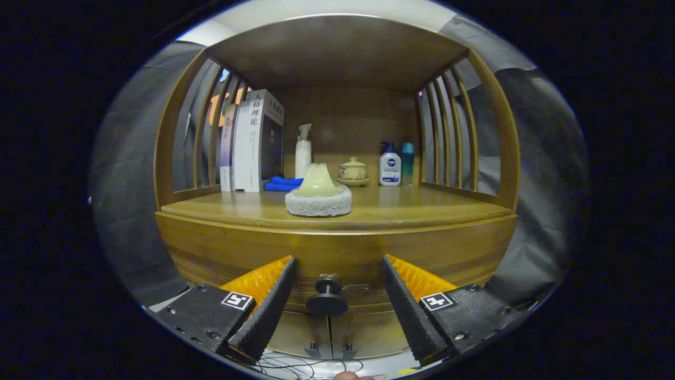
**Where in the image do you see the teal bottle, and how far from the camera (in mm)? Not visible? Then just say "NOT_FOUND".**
408,162, 460mm

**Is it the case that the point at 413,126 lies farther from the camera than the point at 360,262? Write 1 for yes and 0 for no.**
1

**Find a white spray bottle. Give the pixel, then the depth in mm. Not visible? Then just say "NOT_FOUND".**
302,150, 431mm

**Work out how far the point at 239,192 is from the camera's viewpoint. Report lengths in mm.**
About 313mm.

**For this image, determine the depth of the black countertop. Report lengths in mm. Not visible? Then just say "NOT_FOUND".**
NOT_FOUND

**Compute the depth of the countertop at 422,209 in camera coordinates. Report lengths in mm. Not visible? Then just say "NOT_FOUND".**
About 193mm.

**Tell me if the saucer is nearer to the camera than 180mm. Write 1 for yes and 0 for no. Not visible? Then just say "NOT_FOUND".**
0.

